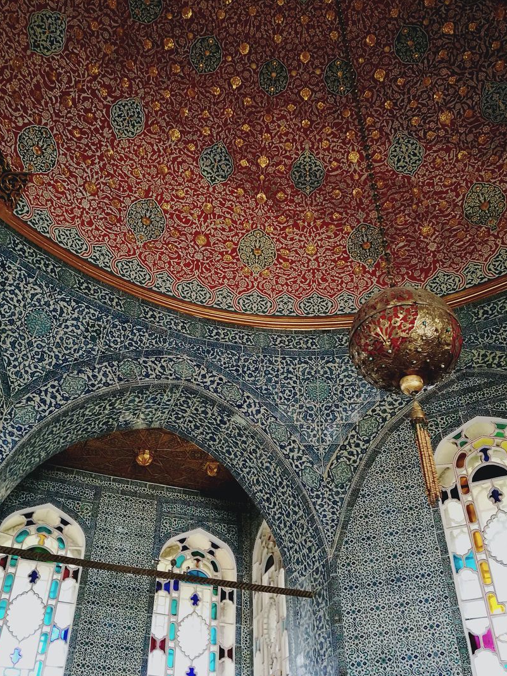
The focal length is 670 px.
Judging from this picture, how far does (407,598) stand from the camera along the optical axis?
4610 millimetres

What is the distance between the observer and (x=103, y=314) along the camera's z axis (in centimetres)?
519

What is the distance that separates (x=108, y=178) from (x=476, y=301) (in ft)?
10.1

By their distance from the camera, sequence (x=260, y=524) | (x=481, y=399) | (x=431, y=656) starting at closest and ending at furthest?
(x=431, y=656) → (x=481, y=399) → (x=260, y=524)

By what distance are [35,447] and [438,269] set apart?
350 cm

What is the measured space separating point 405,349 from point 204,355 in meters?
2.65

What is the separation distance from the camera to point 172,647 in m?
5.79

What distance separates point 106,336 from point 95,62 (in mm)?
2005

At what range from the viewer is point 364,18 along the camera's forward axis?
497cm

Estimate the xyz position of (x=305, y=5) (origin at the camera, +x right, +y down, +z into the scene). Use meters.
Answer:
(0.38, -2.43, 4.95)

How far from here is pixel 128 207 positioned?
5.34 metres

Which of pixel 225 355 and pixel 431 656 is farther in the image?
pixel 225 355

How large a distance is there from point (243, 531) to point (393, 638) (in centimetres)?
243

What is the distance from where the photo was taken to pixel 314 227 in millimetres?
5673

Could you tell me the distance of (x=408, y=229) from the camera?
556 centimetres

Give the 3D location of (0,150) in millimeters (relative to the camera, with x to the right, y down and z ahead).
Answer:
(-1787, -1318, 4748)

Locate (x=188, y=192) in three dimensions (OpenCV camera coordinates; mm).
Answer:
(-524, -1183, 5447)

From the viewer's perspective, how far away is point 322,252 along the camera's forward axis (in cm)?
572

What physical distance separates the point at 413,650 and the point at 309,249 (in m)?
3.20

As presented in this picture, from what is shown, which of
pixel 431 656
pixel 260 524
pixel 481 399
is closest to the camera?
pixel 431 656

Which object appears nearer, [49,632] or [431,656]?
[431,656]

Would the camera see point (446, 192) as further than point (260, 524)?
No

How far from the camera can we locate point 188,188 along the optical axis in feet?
17.8
